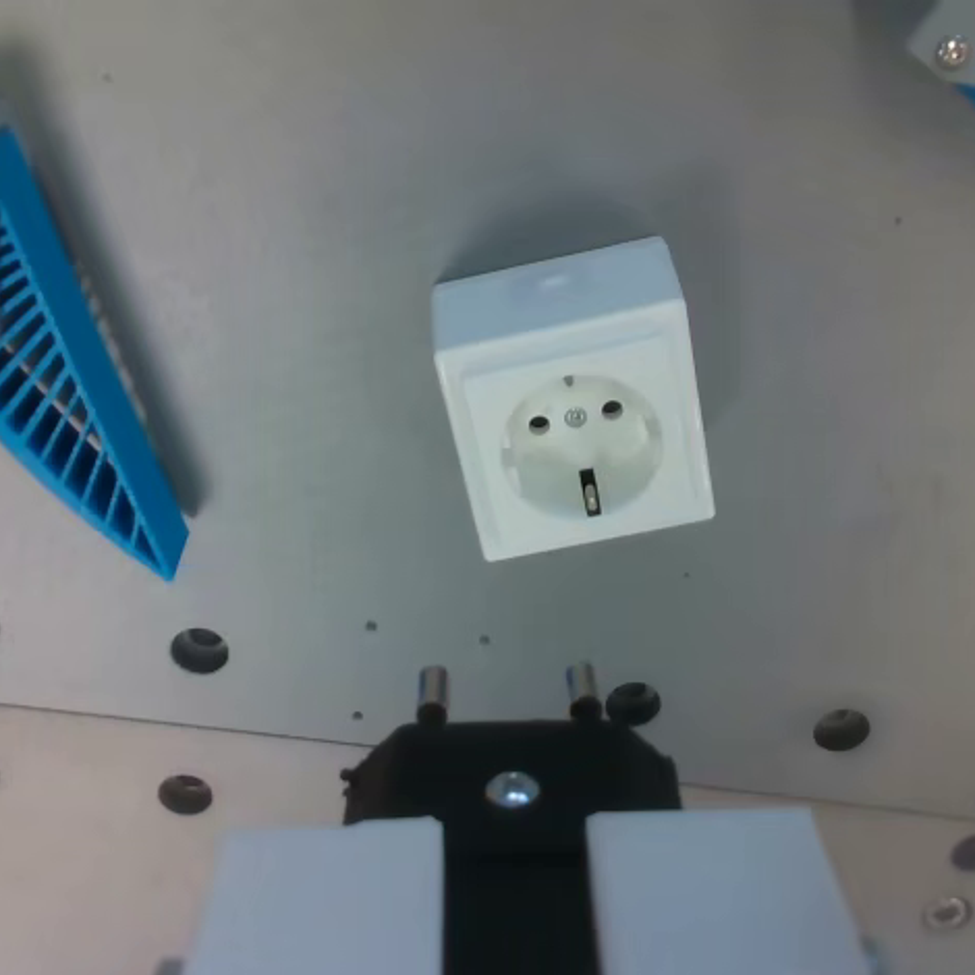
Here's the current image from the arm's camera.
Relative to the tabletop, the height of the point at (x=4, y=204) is 0.031 m.
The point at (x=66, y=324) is 0.027 m above the tabletop.
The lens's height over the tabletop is 0.323 m.
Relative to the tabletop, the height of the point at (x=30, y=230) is 0.023 m.
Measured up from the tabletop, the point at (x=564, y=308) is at 0.036 m.
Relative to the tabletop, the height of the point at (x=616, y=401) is 0.034 m.
